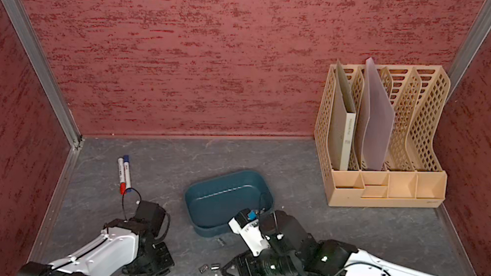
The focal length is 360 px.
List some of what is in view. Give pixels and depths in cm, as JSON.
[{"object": "grey translucent folder", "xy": [376, 129], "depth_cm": 105.0}, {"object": "beige folder in organizer", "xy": [343, 113], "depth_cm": 87.9}, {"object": "beige plastic file organizer", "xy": [416, 177], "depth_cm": 101.8}]
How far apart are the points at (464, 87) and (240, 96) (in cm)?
65.0
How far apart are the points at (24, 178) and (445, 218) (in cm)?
123.6
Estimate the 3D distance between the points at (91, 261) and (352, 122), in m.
0.674
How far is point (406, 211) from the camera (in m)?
1.058
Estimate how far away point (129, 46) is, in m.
1.001
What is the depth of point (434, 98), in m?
1.075
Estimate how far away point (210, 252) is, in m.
0.963
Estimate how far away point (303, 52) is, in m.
1.014
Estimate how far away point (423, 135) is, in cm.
113.7
